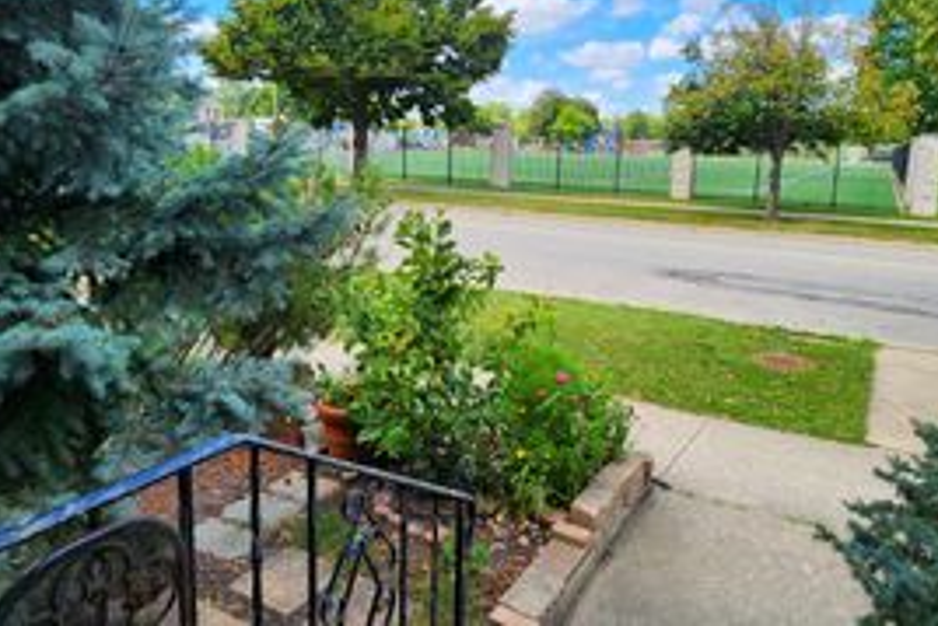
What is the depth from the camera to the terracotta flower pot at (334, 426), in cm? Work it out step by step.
Edge pixels: (332, 402), (341, 459)
True size parallel to the image plane ≈ 29.4 cm
Apparent size = √((341 - 332)² + (459 - 402)²) = 58 px
Focal length ≈ 720 px
Distance from the camera = focal length × true size / apparent size = 720 × 29.4 / 58 = 365.0 cm
